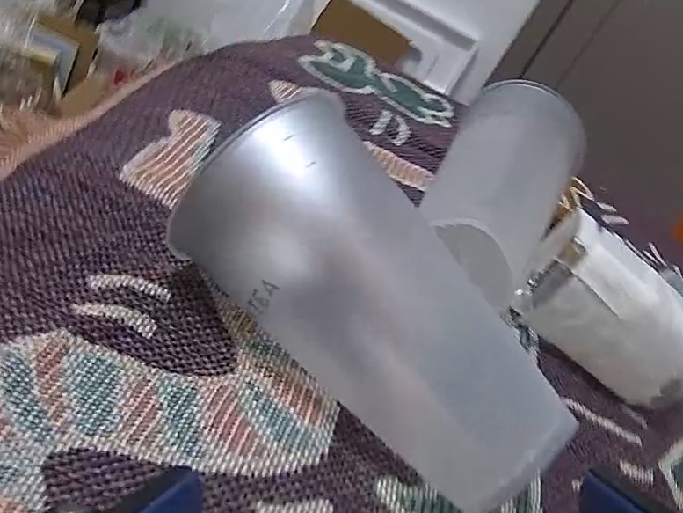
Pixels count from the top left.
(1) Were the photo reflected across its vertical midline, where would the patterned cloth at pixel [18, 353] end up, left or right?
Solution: right
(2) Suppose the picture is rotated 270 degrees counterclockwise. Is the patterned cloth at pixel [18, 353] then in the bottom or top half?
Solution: top
